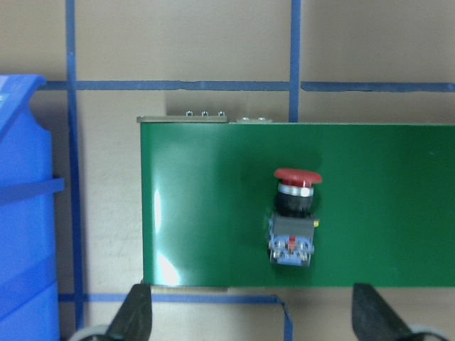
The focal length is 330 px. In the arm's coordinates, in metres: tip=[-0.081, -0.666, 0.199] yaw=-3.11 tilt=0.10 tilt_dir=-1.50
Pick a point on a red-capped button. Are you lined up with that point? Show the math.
Red-capped button: pixel (291, 177)
Going straight down, the gripper lands at: (245, 232)
Gap right in the image ≈ 0.042 m
Gap up in the image ≈ 0.049 m
Image right, in the arm's axes = (cos(yaw), sin(yaw)) = (cos(-3.11), sin(-3.11)) = (-1.000, -0.032)
Image up, in the arm's axes = (-sin(yaw), cos(yaw)) = (0.032, -1.000)
Move = gap right × image right + gap up × image up = 0.042 × (-1.000, -0.032) + 0.049 × (0.032, -1.000) = (-0.040, -0.050) m
New position = tip + move = (-0.081, -0.666) + (-0.040, -0.050) = (-0.121, -0.716) m
Length of the move = √((-0.040)² + (-0.050)²) = 0.064 m
Lined up (within 0.02 m)? 0.064 ≥ 0.02, so no
